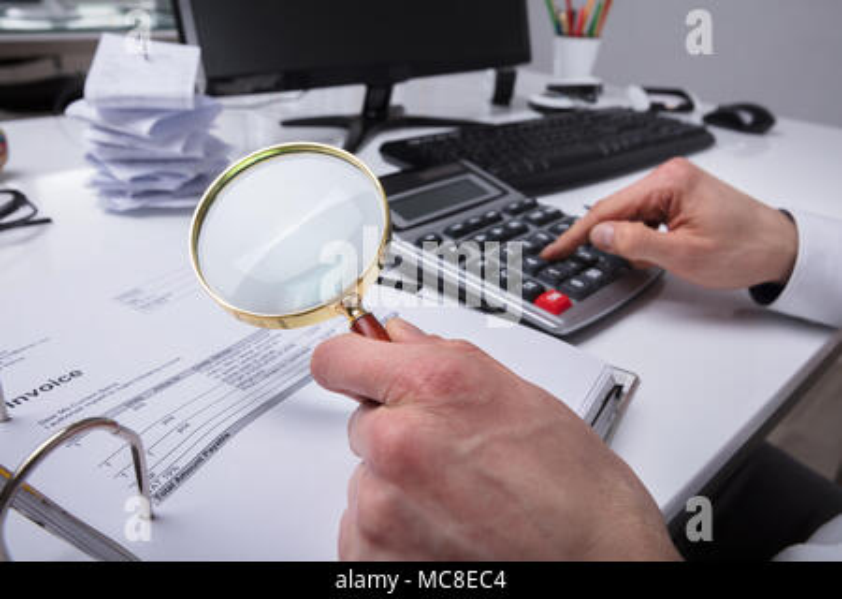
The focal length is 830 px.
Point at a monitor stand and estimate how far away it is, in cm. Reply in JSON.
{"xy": [375, 118], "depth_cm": 90.2}
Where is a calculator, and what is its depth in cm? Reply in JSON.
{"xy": [500, 251], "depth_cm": 57.3}
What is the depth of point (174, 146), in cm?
66.0
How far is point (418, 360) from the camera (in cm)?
38.9
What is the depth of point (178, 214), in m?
0.67
